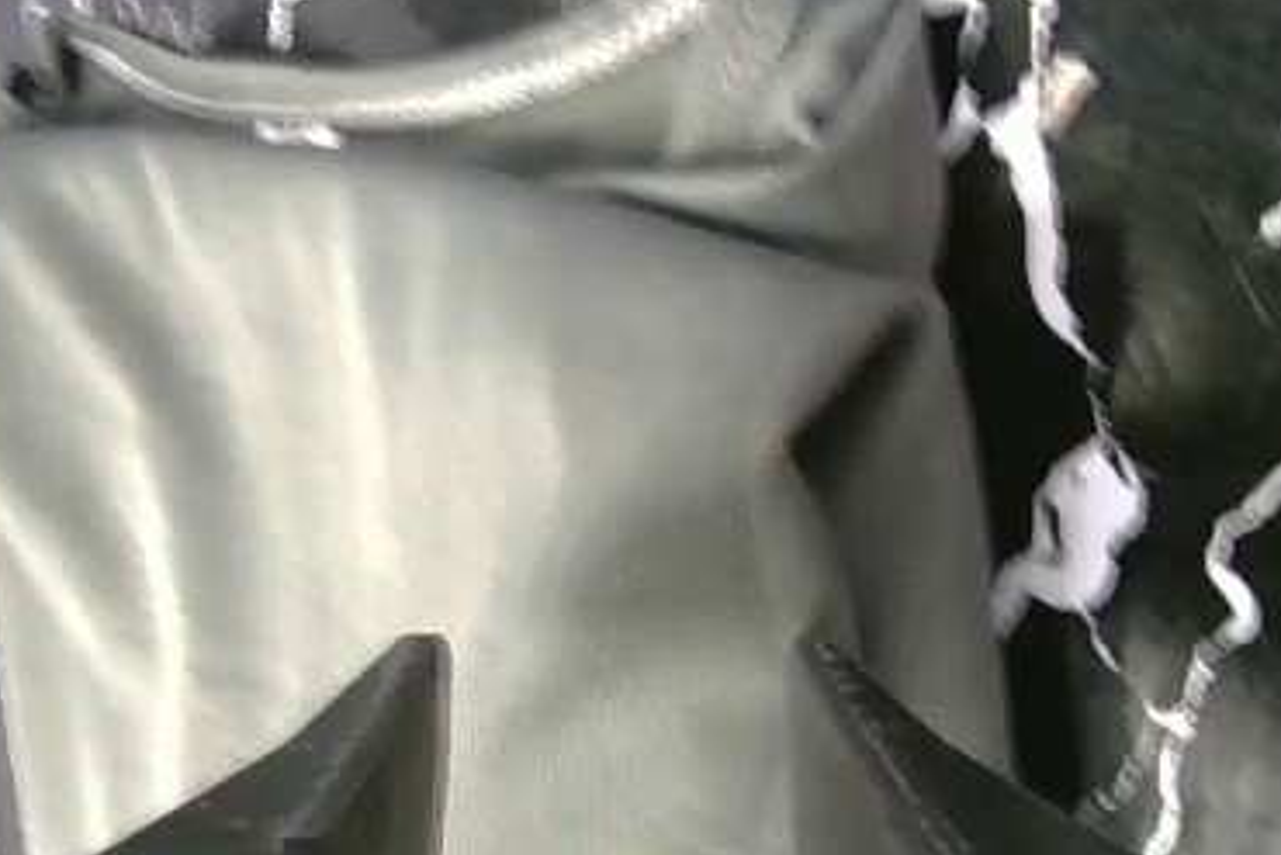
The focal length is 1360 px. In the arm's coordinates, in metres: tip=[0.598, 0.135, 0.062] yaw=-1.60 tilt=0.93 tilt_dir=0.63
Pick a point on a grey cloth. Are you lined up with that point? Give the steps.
Grey cloth: pixel (559, 375)
Going straight down, the gripper lands at: (657, 652)
Error right in the picture ≈ -0.017 m
Error up in the picture ≈ 0.031 m
Picture right, in the arm's axes = (cos(yaw), sin(yaw)) = (cos(-1.60), sin(-1.60)) = (-0.029, -1.000)
Picture up, in the arm's axes = (-sin(yaw), cos(yaw)) = (1.000, -0.029)
Move = error right × picture right + error up × picture up = -0.017 × (-0.029, -1.000) + 0.031 × (1.000, -0.029) = (0.031, 0.016) m
Goal = tip + move = (0.598, 0.135) + (0.031, 0.016) = (0.629, 0.151) m
Distance to move = √(0.031² + 0.016²) = 0.035 m
Lined up (within 0.02 m)? 0.035 ≥ 0.02, so no
